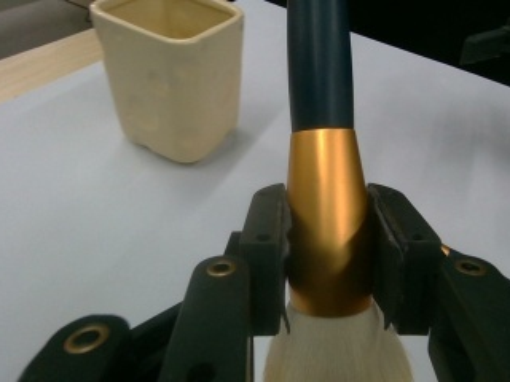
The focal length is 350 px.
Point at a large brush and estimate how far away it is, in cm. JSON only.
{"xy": [338, 346], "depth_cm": 7.1}
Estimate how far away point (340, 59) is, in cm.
7.5
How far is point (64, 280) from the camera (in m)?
0.209
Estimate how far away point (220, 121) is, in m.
0.287
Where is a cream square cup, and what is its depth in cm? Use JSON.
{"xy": [169, 40], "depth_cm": 20.9}
